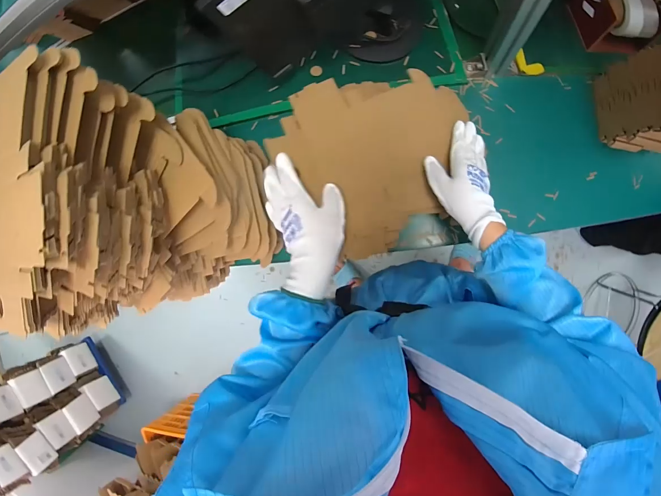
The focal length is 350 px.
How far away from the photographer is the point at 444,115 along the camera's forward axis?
1.623 ft

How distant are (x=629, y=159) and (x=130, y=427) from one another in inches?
103.56

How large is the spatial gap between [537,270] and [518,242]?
0.04m

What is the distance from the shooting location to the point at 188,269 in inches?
20.13

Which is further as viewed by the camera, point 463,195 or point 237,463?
point 463,195

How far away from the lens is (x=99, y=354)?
1693 mm

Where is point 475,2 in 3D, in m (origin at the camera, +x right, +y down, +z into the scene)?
(0.307, -0.490, 0.540)

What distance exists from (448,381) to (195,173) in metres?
0.35

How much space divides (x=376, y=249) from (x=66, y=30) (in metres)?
1.03

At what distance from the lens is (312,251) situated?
0.40 metres

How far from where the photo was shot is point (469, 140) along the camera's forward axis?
46.0cm

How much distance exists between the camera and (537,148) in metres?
0.55

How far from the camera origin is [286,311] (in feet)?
1.23

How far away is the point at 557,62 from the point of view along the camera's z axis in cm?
52.4

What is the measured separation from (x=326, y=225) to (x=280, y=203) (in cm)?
7.3

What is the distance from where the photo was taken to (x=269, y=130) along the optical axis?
0.65 m

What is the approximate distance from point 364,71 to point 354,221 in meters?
0.31

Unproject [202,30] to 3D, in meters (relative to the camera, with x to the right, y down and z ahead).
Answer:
(-0.290, -0.493, 0.649)

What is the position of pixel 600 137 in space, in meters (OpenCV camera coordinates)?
(0.539, -0.200, 0.514)
